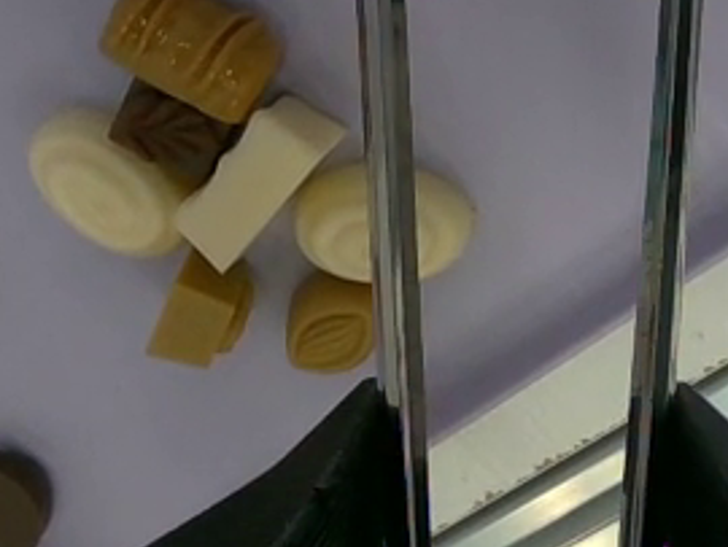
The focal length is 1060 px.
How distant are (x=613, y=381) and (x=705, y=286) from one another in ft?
0.11

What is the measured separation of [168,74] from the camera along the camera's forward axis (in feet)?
0.70

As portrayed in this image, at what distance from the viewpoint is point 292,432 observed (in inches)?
10.65

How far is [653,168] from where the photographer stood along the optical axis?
224mm

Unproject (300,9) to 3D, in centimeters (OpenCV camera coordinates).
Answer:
(-1.2, -5.4, 22.2)

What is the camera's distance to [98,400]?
0.903 feet

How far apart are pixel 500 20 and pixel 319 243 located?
0.06 m

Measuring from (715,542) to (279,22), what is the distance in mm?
162

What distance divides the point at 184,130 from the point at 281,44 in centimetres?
2.7

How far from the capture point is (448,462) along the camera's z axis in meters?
0.27

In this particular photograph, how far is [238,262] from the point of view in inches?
9.63

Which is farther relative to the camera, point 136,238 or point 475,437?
point 475,437

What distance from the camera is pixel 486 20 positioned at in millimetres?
216

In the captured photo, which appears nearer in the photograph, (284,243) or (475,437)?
(284,243)

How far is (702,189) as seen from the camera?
0.22 metres

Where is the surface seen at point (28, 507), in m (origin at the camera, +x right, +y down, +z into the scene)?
(-0.082, 0.059, 0.280)

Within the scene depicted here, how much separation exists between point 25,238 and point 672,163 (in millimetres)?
148

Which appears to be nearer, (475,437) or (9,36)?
(9,36)

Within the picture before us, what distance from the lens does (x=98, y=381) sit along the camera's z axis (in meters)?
0.27

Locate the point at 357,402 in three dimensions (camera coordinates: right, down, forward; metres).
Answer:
(0.000, 0.017, 0.137)

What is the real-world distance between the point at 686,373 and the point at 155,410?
13.2 centimetres
